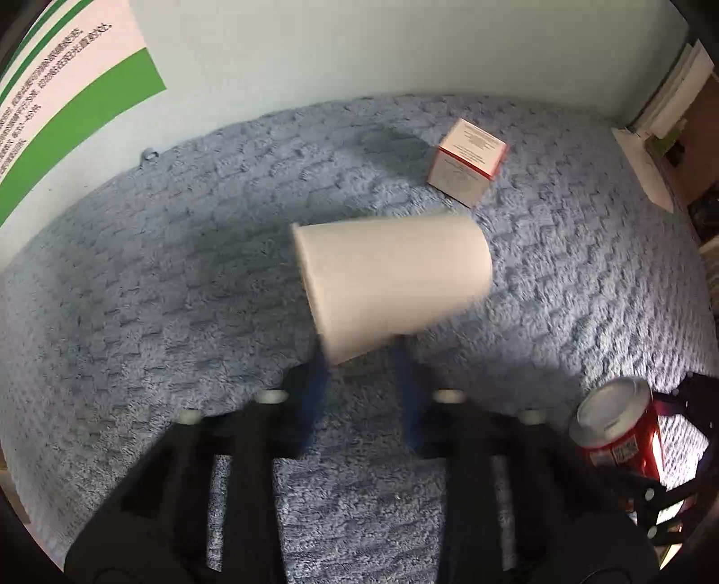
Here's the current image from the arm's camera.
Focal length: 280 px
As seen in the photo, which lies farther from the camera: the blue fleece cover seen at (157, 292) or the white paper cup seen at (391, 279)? The blue fleece cover.
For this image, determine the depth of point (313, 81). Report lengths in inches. 8.5 inches.
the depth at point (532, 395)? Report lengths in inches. 5.5 inches.
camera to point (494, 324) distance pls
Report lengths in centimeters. 15.2 centimeters.
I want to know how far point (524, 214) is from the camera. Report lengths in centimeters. 17.8 centimeters.
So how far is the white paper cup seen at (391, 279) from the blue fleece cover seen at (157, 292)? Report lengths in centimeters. 15.6 centimeters.
